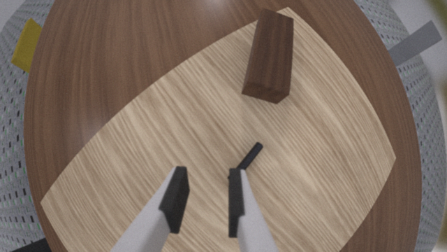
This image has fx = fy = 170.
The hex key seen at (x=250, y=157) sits 136 millimeters from the camera.
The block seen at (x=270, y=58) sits 129 millimeters from the camera.
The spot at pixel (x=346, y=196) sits 143 millimeters from the camera.
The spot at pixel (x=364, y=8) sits 1271 millimeters from the camera.
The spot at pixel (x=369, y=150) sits 156 millimeters from the camera.
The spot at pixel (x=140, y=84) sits 146 millimeters from the camera.
